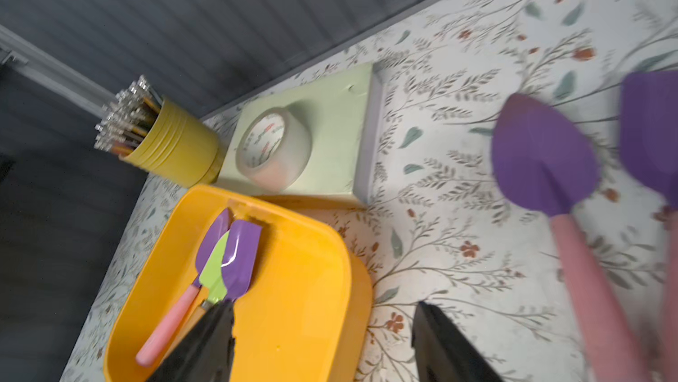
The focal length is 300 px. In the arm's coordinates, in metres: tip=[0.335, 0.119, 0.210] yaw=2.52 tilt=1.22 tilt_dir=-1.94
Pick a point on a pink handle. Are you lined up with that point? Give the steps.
Pink handle: pixel (614, 352)
Where the gripper would land if it went straight down: (481, 373)
Gap right in the image ≈ 0.080 m
Gap up in the image ≈ 0.005 m
Image right, in the arm's axes = (cos(yaw), sin(yaw)) = (cos(2.52), sin(2.52)) = (-0.813, 0.582)
Image up, in the arm's axes = (-sin(yaw), cos(yaw)) = (-0.582, -0.813)
Move = gap right · image right + gap up · image up = 0.080 · (-0.813, 0.582) + 0.005 · (-0.582, -0.813) = (-0.068, 0.042) m
Goal = tip + move = (0.335, 0.119) + (-0.068, 0.042) = (0.267, 0.161) m
Distance to move = √((-0.068)² + 0.042²) = 0.080 m
Lined up (within 0.02 m)? 0.080 ≥ 0.02, so no
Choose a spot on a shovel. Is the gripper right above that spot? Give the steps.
Shovel: pixel (545, 167)
Where the gripper would land if it went straight down: (481, 373)
Gap right in the image ≈ 0.092 m
Gap up in the image ≈ 0.130 m
Image right, in the arm's axes = (cos(yaw), sin(yaw)) = (cos(2.52), sin(2.52)) = (-0.813, 0.582)
Image up, in the arm's axes = (-sin(yaw), cos(yaw)) = (-0.582, -0.813)
Move = gap right · image right + gap up · image up = 0.092 · (-0.813, 0.582) + 0.130 · (-0.582, -0.813) = (-0.150, -0.052) m
Goal = tip + move = (0.335, 0.119) + (-0.150, -0.052) = (0.185, 0.067) m
Distance to move = √((-0.150)² + (-0.052)²) = 0.159 m
Lined up (within 0.02 m)? 0.159 ≥ 0.02, so no
